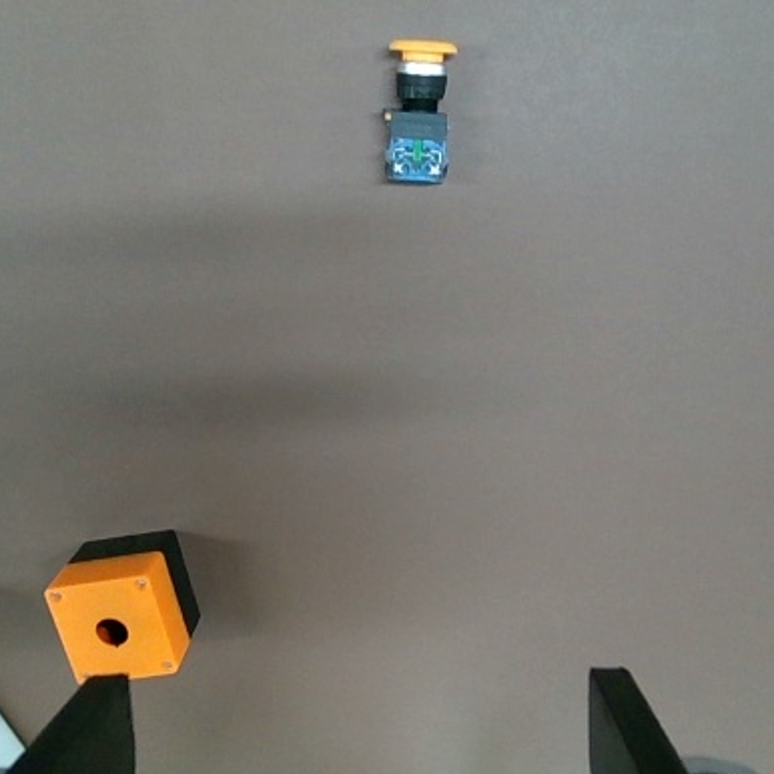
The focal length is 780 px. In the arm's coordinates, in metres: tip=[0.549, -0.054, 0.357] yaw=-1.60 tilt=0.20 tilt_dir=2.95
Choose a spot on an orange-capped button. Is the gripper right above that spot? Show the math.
Orange-capped button: pixel (418, 107)
Going straight down, the gripper lands at: (407, 321)
Error right in the image ≈ 0.008 m
Error up in the image ≈ 0.130 m
Image right, in the arm's axes = (cos(yaw), sin(yaw)) = (cos(-1.60), sin(-1.60)) = (-0.029, -1.000)
Image up, in the arm's axes = (-sin(yaw), cos(yaw)) = (1.000, -0.029)
Move = error right · image right + error up · image up = 0.008 · (-0.029, -1.000) + 0.130 · (1.000, -0.029) = (0.130, -0.012) m
Target = tip + move = (0.549, -0.054) + (0.130, -0.012) = (0.679, -0.066) m
Length of the move = √(0.130² + (-0.012)²) = 0.131 m
Lined up (within 0.02 m)? 0.131 ≥ 0.02, so no
